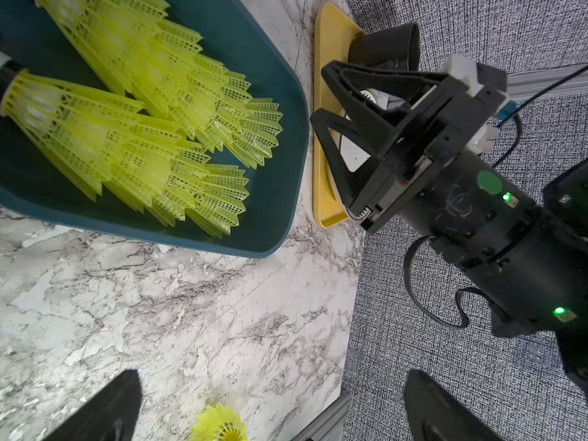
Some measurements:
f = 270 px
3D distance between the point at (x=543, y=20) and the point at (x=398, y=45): 27.0 cm.
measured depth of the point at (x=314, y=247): 46.0 cm.
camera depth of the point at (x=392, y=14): 52.9 cm.
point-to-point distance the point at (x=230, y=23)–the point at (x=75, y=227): 17.0 cm.
